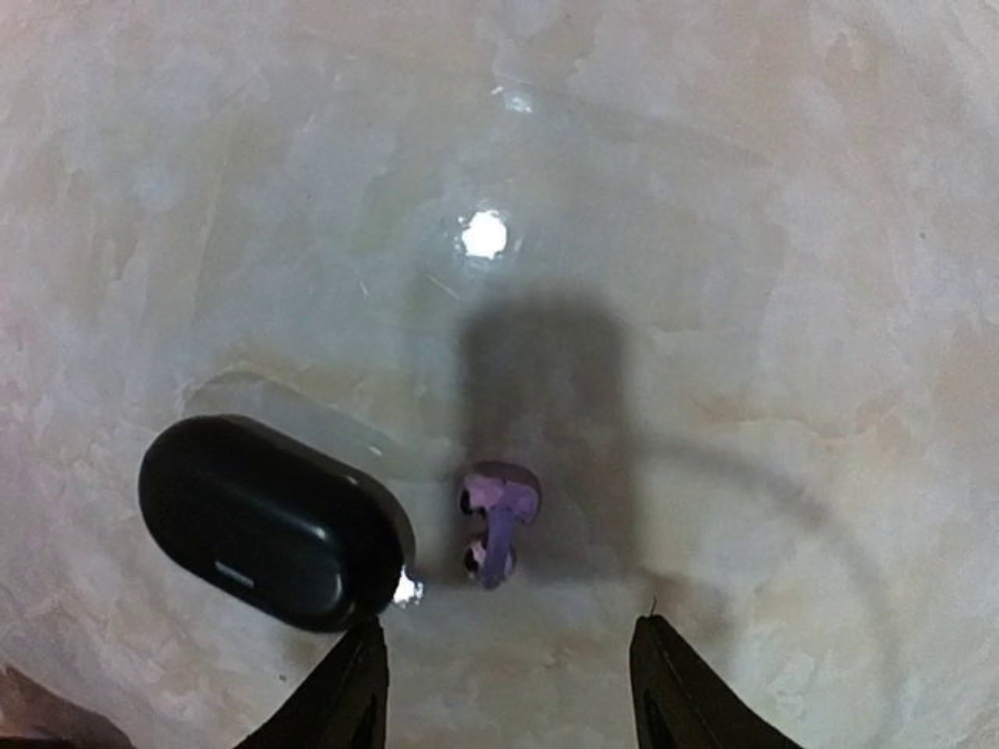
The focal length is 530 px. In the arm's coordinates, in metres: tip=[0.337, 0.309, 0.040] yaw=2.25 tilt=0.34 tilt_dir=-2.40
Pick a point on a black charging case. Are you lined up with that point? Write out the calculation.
Black charging case: at (273, 523)
Where the gripper would land: (509, 577)
Error right in the image ≈ -0.048 m
Error up in the image ≈ 0.022 m
Image right, in the arm's axes = (cos(yaw), sin(yaw)) = (cos(2.25), sin(2.25)) = (-0.628, 0.778)
Image up, in the arm's axes = (-sin(yaw), cos(yaw)) = (-0.778, -0.628)
Move = error right × image right + error up × image up = -0.048 × (-0.628, 0.778) + 0.022 × (-0.778, -0.628) = (0.013, -0.051) m
New position = tip + move = (0.337, 0.309) + (0.013, -0.051) = (0.350, 0.258) m
Length of the move = √(0.013² + (-0.051)²) = 0.053 m
Lined up (within 0.02 m)? 0.053 ≥ 0.02, so no
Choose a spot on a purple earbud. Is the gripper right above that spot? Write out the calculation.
Purple earbud: at (500, 523)
Where the gripper would land: (509, 577)
Error right in the image ≈ -0.002 m
Error up in the image ≈ 0.020 m
Image right, in the arm's axes = (cos(yaw), sin(yaw)) = (cos(2.25), sin(2.25)) = (-0.628, 0.778)
Image up, in the arm's axes = (-sin(yaw), cos(yaw)) = (-0.778, -0.628)
Move = error right × image right + error up × image up = -0.002 × (-0.628, 0.778) + 0.020 × (-0.778, -0.628) = (-0.014, -0.014) m
New position = tip + move = (0.337, 0.309) + (-0.014, -0.014) = (0.323, 0.295) m
Length of the move = √((-0.014)² + (-0.014)²) = 0.01980 m
Lined up (within 0.02 m)? 0.01980 < 0.02, so yes
